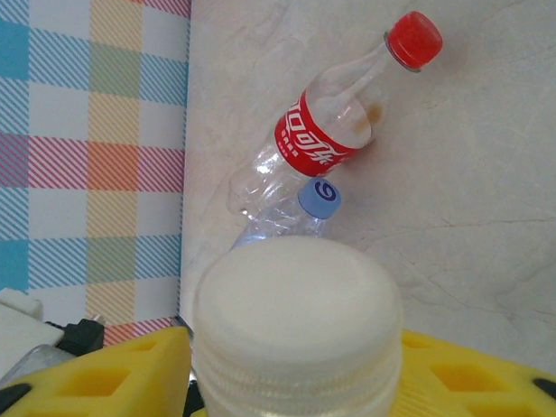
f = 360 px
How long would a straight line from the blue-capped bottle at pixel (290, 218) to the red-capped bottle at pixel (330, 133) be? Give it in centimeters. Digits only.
9.9

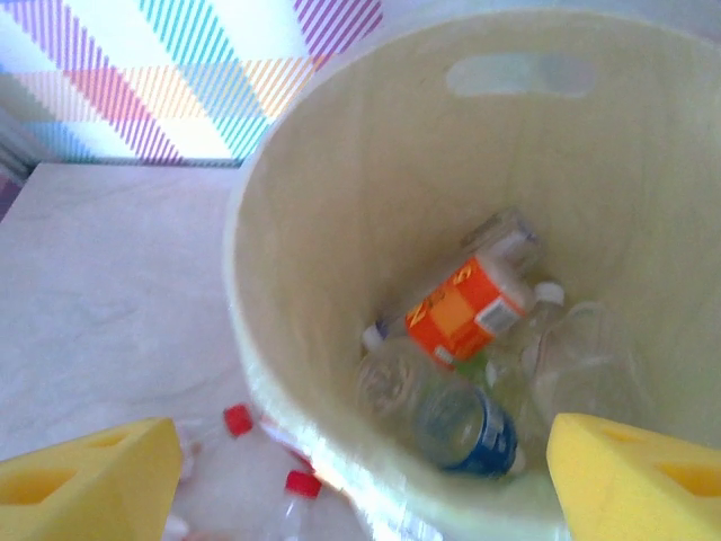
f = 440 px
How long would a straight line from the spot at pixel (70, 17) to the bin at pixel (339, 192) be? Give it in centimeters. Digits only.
43.8

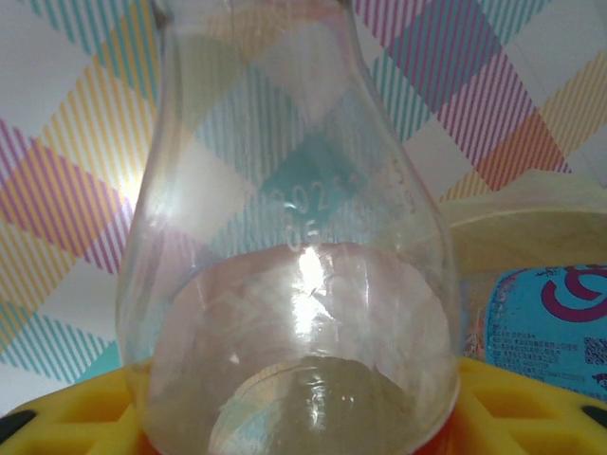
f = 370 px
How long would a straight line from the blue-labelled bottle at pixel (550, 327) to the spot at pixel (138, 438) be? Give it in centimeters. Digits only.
14.4

